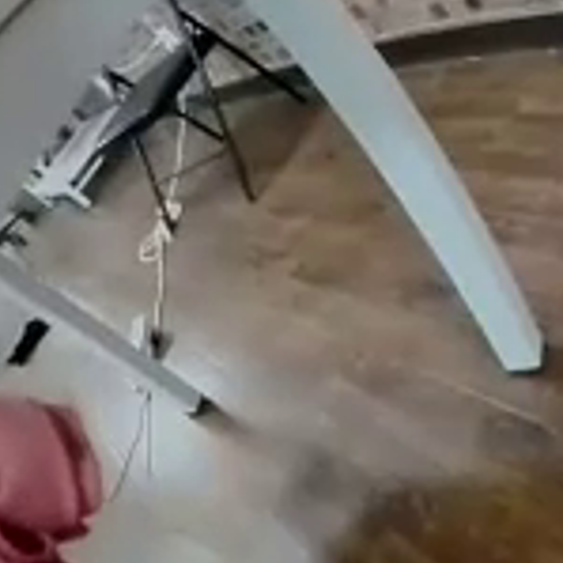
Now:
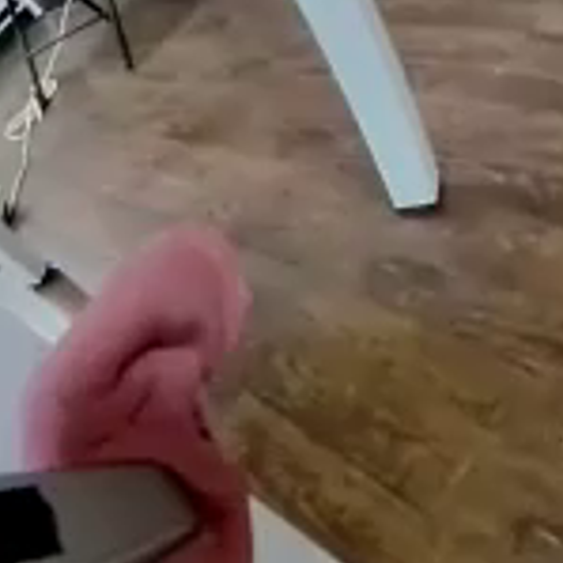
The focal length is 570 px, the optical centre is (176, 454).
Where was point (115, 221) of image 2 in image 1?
[257, 358]
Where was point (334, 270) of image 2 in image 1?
[457, 423]
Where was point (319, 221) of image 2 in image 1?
[442, 375]
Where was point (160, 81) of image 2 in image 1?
[282, 216]
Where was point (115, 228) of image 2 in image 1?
[257, 366]
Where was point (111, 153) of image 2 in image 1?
[245, 287]
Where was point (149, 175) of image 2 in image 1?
[284, 315]
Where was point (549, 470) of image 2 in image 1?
out of view
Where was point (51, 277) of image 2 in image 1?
[205, 407]
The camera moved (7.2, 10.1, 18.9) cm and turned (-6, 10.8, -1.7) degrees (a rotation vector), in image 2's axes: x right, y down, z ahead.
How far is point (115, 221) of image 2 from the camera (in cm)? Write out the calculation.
Match in image 1: (257, 358)
Lens distortion: too large to triangulate
Depth by eye ≈ 101.3 cm
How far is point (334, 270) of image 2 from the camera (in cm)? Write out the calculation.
Match in image 1: (457, 423)
Lens distortion: too large to triangulate
Depth by eye ≈ 65.6 cm
